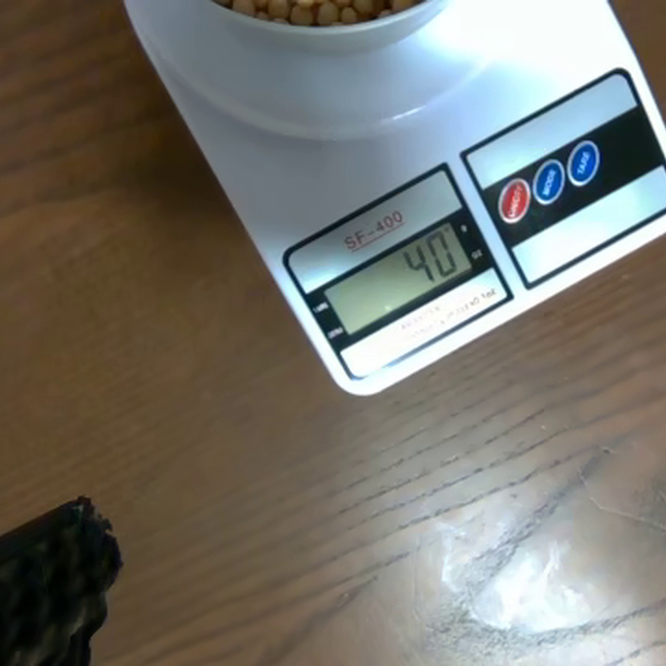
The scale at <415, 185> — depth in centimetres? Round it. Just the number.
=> 21
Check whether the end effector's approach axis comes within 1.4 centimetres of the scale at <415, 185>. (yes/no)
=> No.
